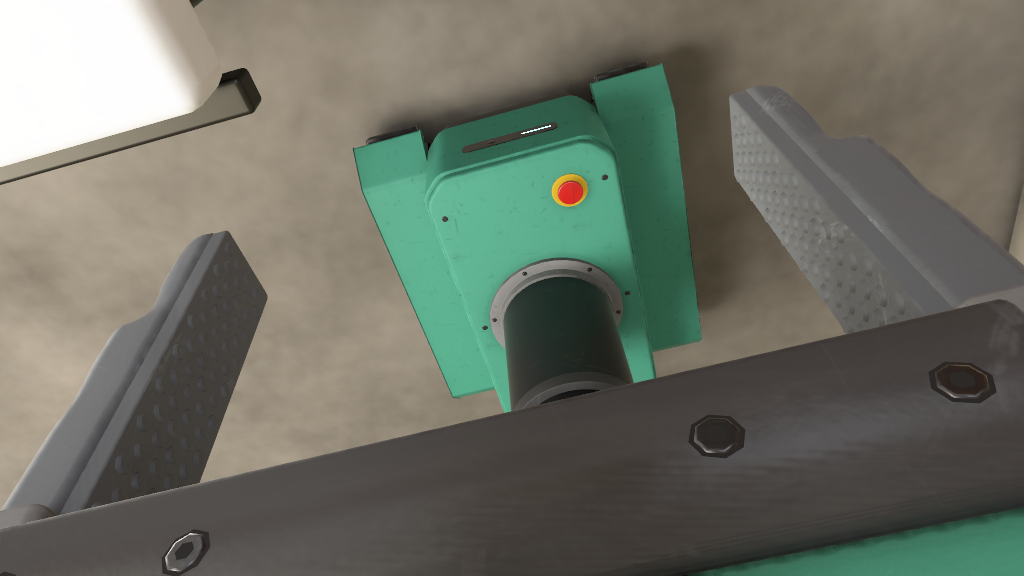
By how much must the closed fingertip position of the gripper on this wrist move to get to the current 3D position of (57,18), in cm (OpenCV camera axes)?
(-17.7, -9.0, 12.3)

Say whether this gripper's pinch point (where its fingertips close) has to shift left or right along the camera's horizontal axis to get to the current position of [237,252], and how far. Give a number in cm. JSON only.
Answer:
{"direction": "left", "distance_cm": 5.5}

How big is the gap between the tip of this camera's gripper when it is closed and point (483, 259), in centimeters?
79.5

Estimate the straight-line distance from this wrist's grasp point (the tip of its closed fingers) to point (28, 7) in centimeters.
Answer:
24.1

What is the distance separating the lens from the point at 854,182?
0.340 feet

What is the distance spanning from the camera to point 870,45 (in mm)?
1047

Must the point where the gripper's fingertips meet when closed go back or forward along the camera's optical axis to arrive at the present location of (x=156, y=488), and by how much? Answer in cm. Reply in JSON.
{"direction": "back", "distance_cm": 4.5}

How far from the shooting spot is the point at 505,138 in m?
0.91

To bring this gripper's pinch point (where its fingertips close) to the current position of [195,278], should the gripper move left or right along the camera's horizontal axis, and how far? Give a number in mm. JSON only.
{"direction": "left", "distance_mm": 57}

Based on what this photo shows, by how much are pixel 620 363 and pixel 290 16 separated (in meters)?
0.67

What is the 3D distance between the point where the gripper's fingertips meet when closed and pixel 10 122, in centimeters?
26.4

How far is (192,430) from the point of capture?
4.74 inches

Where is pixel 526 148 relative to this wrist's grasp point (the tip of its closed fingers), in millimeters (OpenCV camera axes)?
(25, -160, 719)

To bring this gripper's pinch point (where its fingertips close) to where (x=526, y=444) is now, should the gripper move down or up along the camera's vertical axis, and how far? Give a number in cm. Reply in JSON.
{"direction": "down", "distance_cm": 3.4}

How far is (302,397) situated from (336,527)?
4.645 feet

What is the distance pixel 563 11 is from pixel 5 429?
1375mm

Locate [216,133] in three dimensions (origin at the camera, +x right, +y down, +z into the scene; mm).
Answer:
(-461, -241, 1060)

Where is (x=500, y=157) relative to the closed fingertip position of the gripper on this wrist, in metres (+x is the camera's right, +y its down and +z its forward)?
(-0.008, -0.148, 0.720)

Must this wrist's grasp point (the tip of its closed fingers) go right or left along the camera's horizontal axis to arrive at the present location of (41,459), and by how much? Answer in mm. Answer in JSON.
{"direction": "left", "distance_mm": 64}

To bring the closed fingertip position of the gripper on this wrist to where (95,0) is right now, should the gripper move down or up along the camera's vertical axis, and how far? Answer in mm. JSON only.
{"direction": "up", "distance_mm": 96}
